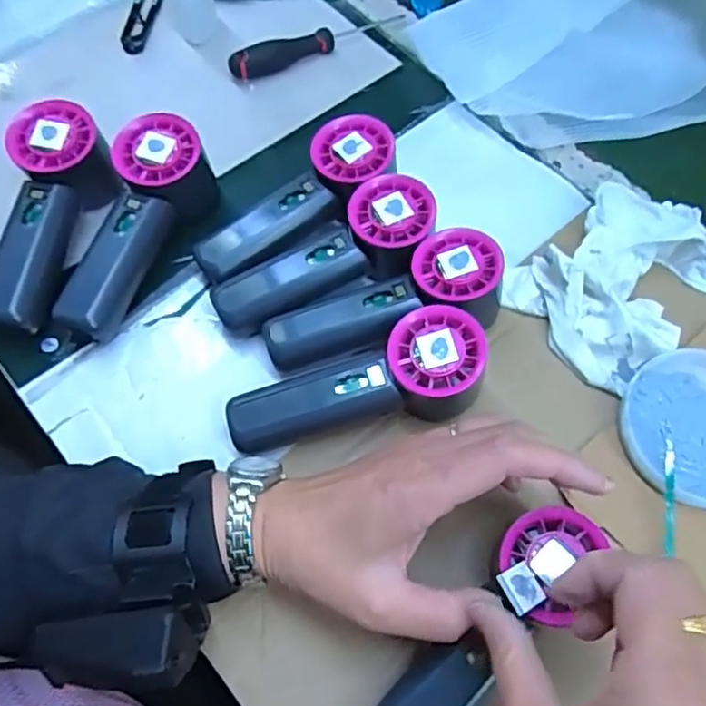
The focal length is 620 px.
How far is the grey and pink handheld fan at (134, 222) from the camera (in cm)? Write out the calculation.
Edge pixels: (183, 118), (103, 343)
True size across the view: about 15.9 cm
Size in the image = sqrt((183 - 103)^2 + (343 - 118)^2) = 239 px
Distance = focal length * true size / size in the image = 620 * 15.9 / 239 = 41.2 cm
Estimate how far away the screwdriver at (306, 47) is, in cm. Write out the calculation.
Edge pixels: (230, 73), (405, 14)
True size across the view: about 15.6 cm
Size in the image = sqrt((405 - 230)^2 + (73 - 14)^2) = 185 px
Distance = focal length * true size / size in the image = 620 * 15.6 / 185 = 52.3 cm
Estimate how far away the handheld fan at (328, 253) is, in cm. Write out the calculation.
Edge pixels: (213, 306), (433, 194)
True size across the view: about 16.3 cm
Size in the image = sqrt((433 - 213)^2 + (306 - 194)^2) = 247 px
Distance = focal length * true size / size in the image = 620 * 16.3 / 247 = 40.9 cm
